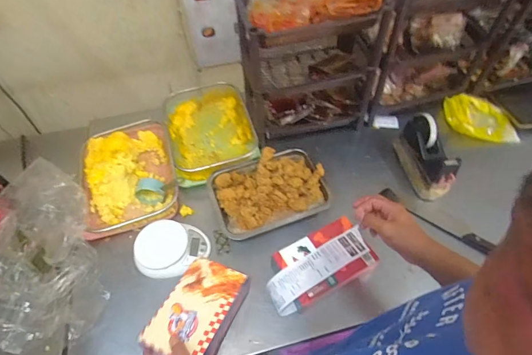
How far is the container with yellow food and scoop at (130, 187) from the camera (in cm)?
82.0
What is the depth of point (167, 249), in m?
0.699
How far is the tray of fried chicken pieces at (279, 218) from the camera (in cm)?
78.1
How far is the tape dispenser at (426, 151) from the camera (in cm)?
78.2
